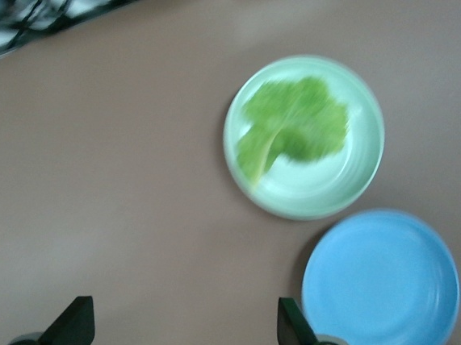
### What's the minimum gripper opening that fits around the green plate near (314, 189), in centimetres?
About 20.0 centimetres across.

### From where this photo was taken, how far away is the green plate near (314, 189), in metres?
I'd estimate 0.402 metres.

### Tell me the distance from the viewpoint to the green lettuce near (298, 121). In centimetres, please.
Roughly 38.7 centimetres from the viewpoint.

